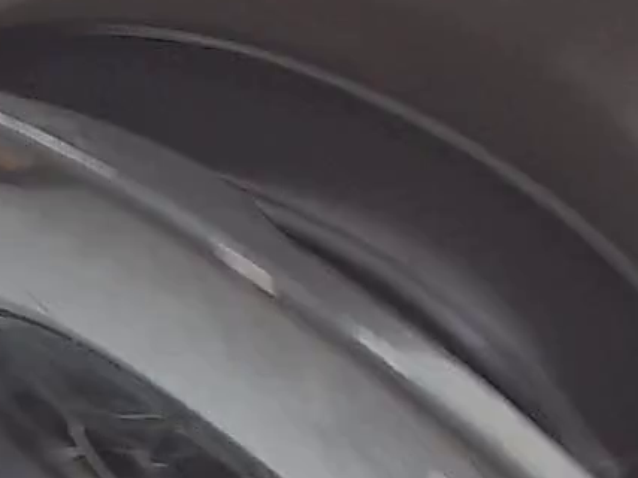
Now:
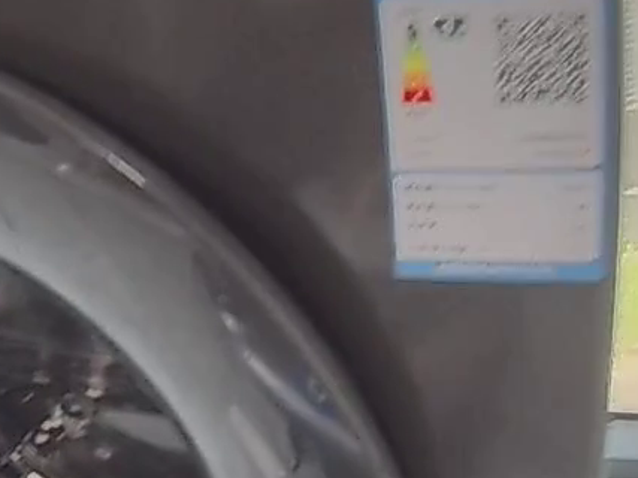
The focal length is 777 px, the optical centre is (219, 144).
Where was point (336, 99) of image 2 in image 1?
out of view
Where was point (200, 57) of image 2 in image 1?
out of view
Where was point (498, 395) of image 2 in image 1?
out of view
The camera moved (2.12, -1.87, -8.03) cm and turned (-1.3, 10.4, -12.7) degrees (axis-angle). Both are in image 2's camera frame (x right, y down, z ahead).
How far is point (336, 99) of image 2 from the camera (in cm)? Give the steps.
Same point in image 1: out of view, so can't triangulate
Depth ~ 23.9 cm
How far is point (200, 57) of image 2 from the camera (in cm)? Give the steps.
Same point in image 1: out of view, so can't triangulate
Depth ~ 25.3 cm
